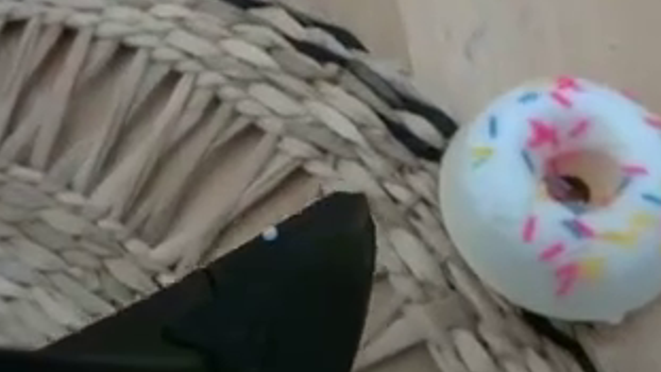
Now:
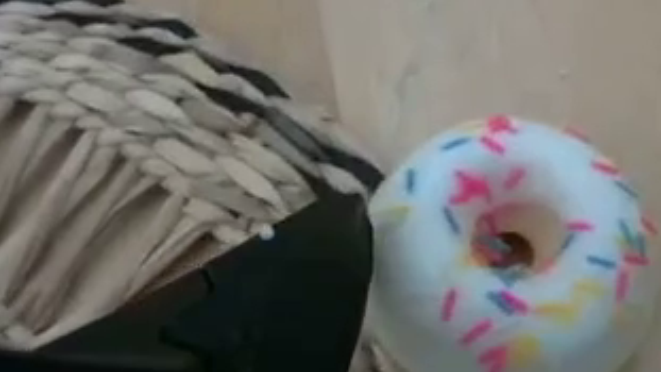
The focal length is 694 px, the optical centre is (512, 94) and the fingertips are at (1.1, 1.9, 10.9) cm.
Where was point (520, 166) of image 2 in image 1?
[584, 118]
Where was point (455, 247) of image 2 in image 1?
[532, 183]
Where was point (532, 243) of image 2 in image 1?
[590, 185]
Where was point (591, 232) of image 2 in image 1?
[645, 175]
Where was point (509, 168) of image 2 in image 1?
[574, 120]
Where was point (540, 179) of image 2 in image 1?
[601, 130]
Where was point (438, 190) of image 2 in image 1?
[516, 135]
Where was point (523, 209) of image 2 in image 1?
[585, 155]
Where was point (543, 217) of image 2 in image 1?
[602, 162]
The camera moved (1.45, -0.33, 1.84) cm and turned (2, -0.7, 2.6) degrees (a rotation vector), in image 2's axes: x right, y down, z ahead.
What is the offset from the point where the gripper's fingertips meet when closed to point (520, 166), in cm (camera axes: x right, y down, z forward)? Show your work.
In image 1: (584, 118)
Lens distortion: small
Without the rotation = (584, 118) rotated by (-2, 0.7, -2.6) degrees = (594, 139)
Parallax in x = 594 − 520 = 74 px
Pixels from centre = 594 − 512 = 82 px
Depth = (focal length × move right − pixels from centre × move ahead) / parallax = (694 × 1.45 − 82 × 1.84) / 74 = (1006.3 − 150.88) / 74 = 855.42 / 74 = 11.6 cm
Right of the camera = (x − centre x) × depth / focal length = (520 − 512) × 11.6 / 694 = 0.1 cm
Down from the camera = (y − centre y) × depth / focal length = (166 − 94) × 11.6 / 694 = 1.2 cm
From the fingertips = (right, down, depth) − fingertips = (0.1, 1.2, 11.6) − (1.1, 1.9, 10.9) = (-1.0, -0.7, 0.7) cm
Would closing now pinch that exact spot? maybe
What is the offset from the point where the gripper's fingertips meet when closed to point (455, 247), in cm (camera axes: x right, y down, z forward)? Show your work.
In image 1: (532, 183)
Lens distortion: small
Without the rotation = (532, 183) rotated by (-2, 0.7, -2.6) degrees = (545, 207)
Parallax in x = 545 − 455 = 90 px
Pixels from centre = 545 − 512 = 33 px
Depth = (focal length × move right − pixels from centre × move ahead) / parallax = (694 × 1.45 − 33 × 1.84) / 90 = (1006.3 − 60.72) / 90 = 945.58 / 90 = 10.5 cm
Right of the camera = (x − centre x) × depth / focal length = (455 − 512) × 10.5 / 694 = -0.9 cm
Down from the camera = (y − centre y) × depth / focal length = (247 − 94) × 10.5 / 694 = 2.3 cm
From the fingertips = (right, down, depth) − fingertips = (-0.9, 2.3, 10.5) − (1.1, 1.9, 10.9) = (-2.0, 0.4, -0.4) cm
Would closing now pinch that exact spot? yes
